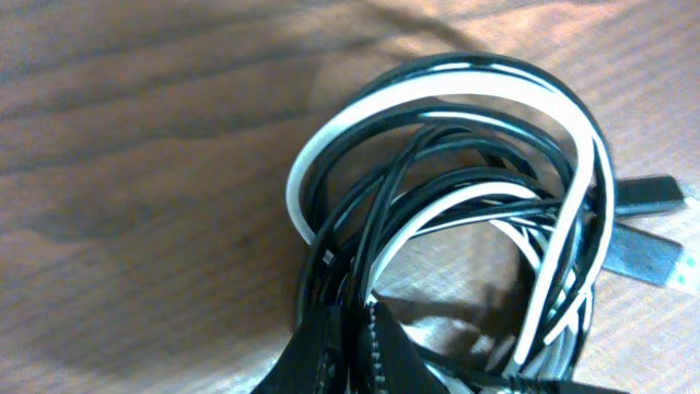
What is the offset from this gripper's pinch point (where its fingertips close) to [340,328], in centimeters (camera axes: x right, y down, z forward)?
(-0.2, -0.3, -1.1)

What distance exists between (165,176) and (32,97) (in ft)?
0.13

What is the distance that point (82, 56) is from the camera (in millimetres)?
94

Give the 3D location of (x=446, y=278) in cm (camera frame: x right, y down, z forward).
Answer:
(3.0, 2.6, 11.4)

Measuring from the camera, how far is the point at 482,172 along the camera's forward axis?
4.08 inches

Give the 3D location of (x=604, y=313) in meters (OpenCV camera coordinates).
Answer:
(0.089, 0.041, 0.125)

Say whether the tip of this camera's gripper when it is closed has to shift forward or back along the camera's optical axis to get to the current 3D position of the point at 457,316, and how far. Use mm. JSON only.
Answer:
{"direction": "forward", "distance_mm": 20}

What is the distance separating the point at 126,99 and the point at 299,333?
0.256 ft

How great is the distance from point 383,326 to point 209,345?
56mm

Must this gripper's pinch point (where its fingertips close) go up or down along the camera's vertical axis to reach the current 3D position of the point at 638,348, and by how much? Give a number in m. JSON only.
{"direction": "down", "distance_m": 0.021}

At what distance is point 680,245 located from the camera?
0.419 ft

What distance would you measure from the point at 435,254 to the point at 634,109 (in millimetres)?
88

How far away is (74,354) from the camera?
0.10m

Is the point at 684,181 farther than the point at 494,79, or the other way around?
the point at 684,181

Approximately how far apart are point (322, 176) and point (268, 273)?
3.3 cm

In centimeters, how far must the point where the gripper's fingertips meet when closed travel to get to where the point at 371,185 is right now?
3.8

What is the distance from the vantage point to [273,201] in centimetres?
10.4

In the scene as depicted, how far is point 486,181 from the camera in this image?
0.338 feet

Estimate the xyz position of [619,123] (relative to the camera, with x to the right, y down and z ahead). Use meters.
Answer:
(0.093, -0.026, 0.123)

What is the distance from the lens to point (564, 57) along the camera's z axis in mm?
118

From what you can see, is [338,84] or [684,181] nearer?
[338,84]

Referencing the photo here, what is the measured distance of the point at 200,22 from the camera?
9.9 centimetres

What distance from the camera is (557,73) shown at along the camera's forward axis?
0.387 ft

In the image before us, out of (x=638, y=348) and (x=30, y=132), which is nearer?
(x=30, y=132)

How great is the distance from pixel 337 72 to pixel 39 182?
8.6cm
